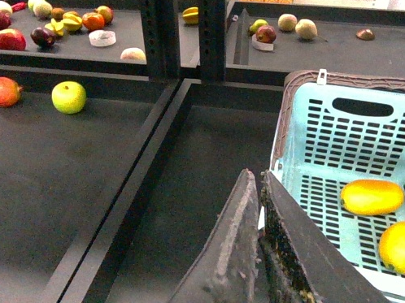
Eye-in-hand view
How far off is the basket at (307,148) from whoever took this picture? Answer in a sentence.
The basket at (307,148) lies at roughly 0.657 metres from the camera.
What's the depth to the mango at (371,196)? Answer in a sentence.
The camera depth at the mango at (371,196) is 0.555 metres.
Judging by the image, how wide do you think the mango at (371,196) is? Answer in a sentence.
The mango at (371,196) is approximately 0.061 metres in width.
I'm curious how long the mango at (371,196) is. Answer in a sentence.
Tip to tip, the mango at (371,196) measures about 0.106 metres.
